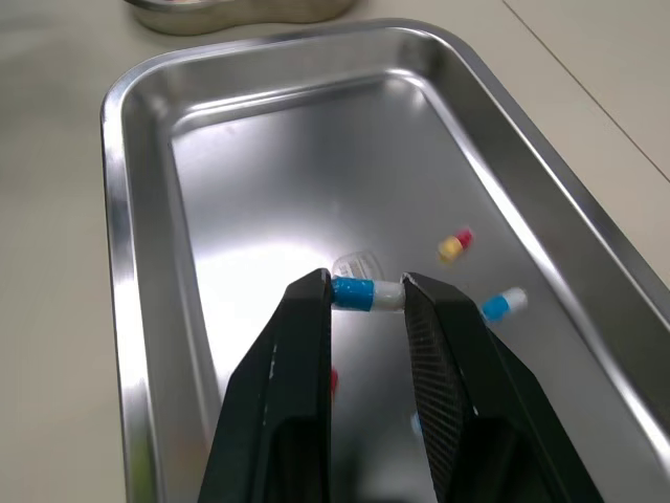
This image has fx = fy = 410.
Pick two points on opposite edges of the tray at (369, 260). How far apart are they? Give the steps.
Physical size ≈ 22.5 cm
Endpoints: (110, 260), (642, 260)
Size in the image = 642 - 110 = 532 px
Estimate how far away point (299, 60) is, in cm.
25.4
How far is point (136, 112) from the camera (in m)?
0.221
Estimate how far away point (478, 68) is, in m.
0.239
